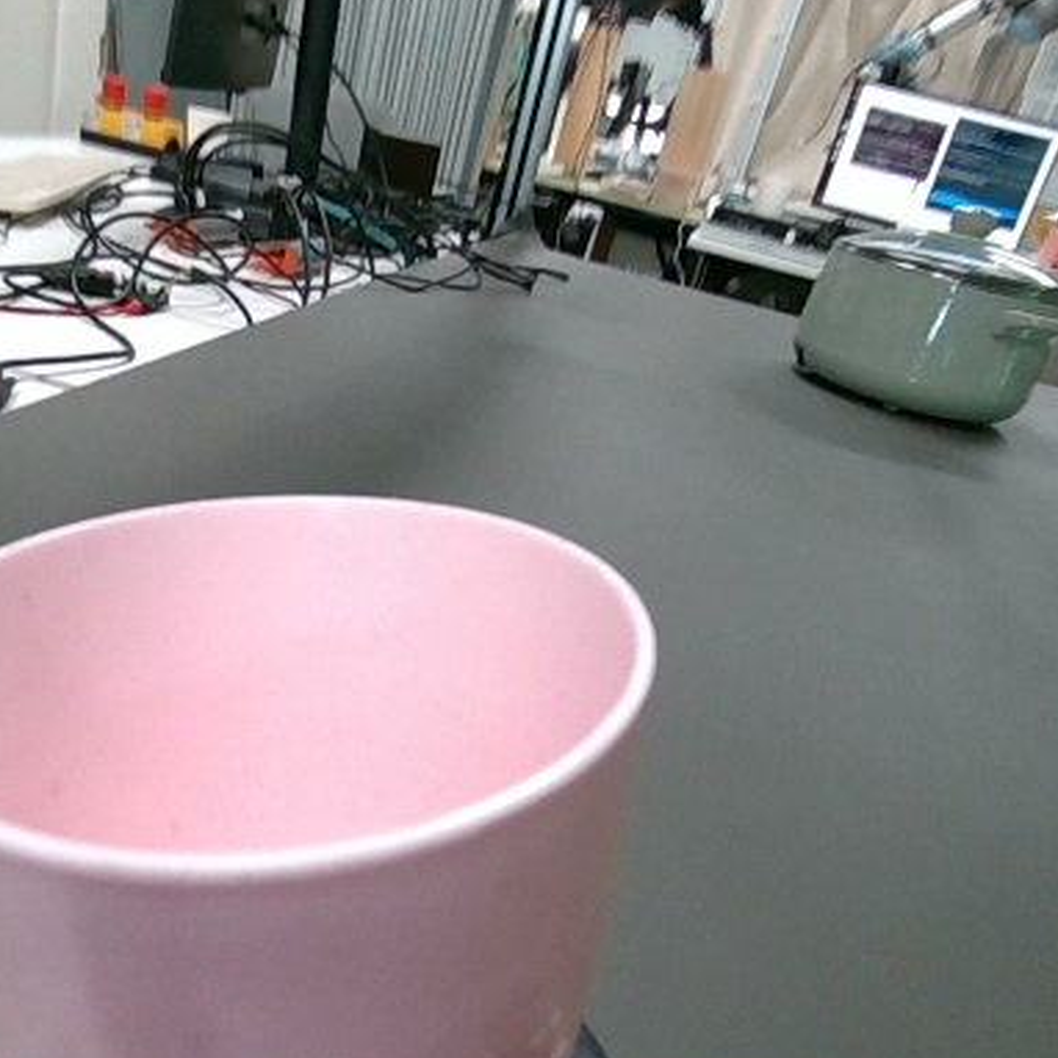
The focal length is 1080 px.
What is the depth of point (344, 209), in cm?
124.1
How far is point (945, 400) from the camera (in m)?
1.052
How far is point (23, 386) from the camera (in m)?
0.635
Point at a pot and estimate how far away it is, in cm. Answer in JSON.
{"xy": [943, 325], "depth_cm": 102.1}
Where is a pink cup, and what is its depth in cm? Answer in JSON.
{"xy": [253, 776], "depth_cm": 14.1}
